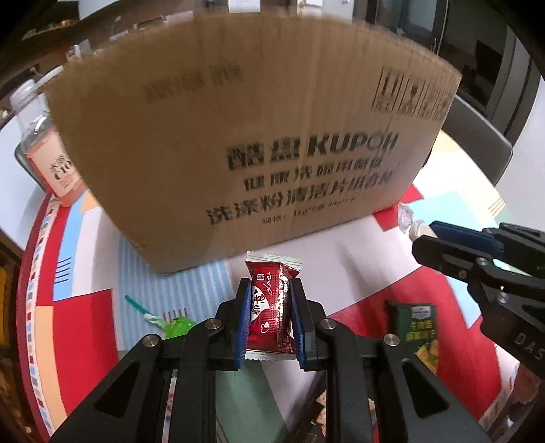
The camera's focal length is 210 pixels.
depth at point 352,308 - 14cm.
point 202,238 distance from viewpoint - 12cm.
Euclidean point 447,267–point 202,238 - 14cm.
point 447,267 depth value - 8cm.
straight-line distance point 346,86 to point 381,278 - 14cm.
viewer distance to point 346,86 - 7cm.
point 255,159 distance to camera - 9cm.
